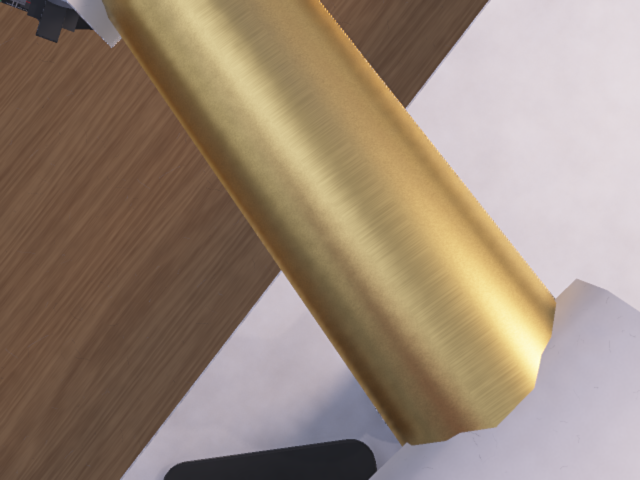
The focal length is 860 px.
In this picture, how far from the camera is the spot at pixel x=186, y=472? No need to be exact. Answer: Approximately 87 cm
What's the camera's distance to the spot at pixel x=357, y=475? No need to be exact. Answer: Approximately 87 cm
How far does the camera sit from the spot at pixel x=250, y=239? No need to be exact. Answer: Approximately 157 cm
